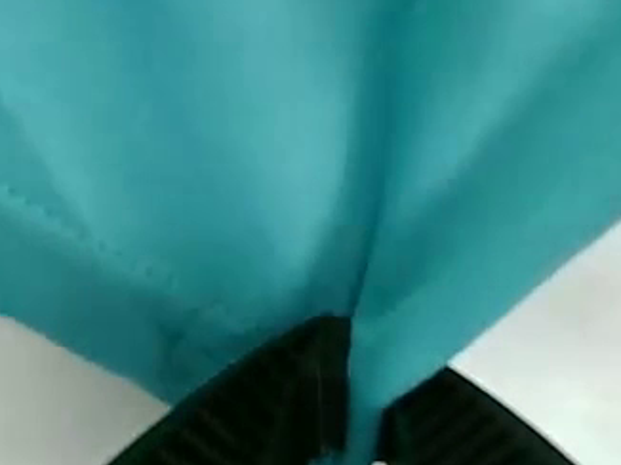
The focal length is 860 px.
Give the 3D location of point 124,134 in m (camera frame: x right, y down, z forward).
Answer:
(-0.024, -0.013, 0.116)

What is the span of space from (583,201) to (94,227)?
67 millimetres

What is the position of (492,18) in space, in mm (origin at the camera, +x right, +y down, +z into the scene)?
(23, -27, 107)

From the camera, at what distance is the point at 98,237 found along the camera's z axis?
12.2cm

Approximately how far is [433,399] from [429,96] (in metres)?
0.040

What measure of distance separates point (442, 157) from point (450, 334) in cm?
2.6

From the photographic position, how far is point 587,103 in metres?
0.110

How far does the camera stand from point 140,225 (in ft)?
0.397

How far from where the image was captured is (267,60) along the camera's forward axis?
0.110 m

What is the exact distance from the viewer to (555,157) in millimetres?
113

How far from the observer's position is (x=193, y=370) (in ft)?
0.427

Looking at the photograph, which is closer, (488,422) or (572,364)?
(488,422)

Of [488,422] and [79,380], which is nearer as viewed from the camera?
[488,422]

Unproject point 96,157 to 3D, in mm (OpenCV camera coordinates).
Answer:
(-28, -10, 117)

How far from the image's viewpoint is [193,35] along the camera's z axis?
0.110 meters

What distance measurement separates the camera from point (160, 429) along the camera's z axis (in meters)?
0.104

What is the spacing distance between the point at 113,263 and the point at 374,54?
0.153ft

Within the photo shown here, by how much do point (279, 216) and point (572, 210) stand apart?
0.133 feet

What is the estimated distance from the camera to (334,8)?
0.108 metres

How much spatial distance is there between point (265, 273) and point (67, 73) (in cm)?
3.7
